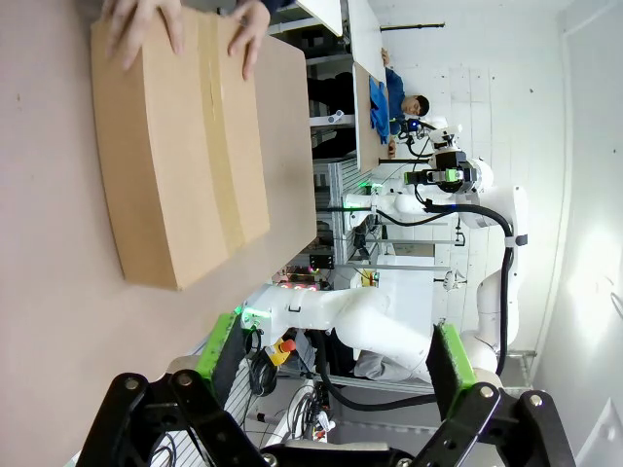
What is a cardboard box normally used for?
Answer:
Packing, storing or shipping things
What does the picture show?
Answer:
A sideways view of a lab with white robot arms, a person in blue in the background, and hands holding a taped cardboard box on a table.
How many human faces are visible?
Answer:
One
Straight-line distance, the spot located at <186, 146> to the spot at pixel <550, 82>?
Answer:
11.3 ft.
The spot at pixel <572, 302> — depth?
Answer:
8.3 ft.
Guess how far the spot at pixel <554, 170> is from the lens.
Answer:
8.9 ft.
